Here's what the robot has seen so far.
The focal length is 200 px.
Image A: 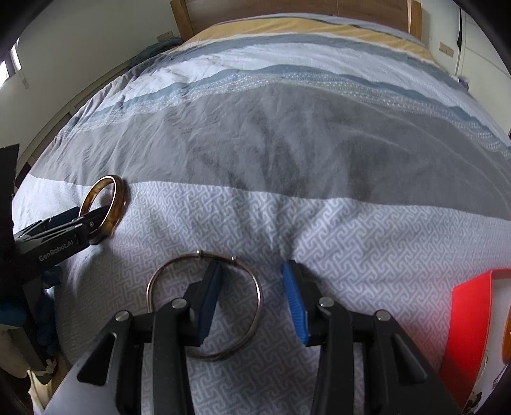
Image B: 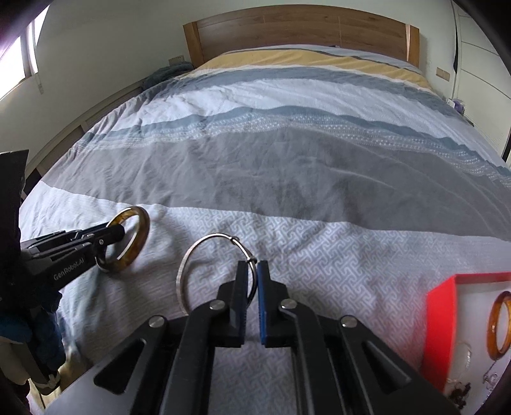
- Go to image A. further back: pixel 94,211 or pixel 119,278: pixel 94,211
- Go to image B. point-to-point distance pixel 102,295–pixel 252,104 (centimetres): 41.6
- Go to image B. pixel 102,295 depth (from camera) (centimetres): 13.2
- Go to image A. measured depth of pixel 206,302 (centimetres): 7.6
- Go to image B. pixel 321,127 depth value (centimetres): 26.1
